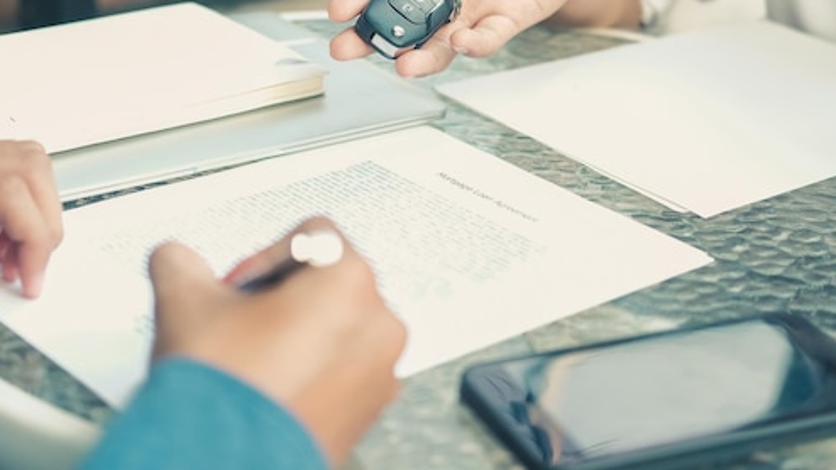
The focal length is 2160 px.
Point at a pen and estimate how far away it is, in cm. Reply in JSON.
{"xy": [298, 259], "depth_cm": 80.8}
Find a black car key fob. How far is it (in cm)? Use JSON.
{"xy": [408, 14], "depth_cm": 106.2}
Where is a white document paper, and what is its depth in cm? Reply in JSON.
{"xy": [390, 208], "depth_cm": 95.5}
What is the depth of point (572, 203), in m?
0.974
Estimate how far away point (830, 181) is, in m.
1.013
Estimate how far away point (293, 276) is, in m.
0.799
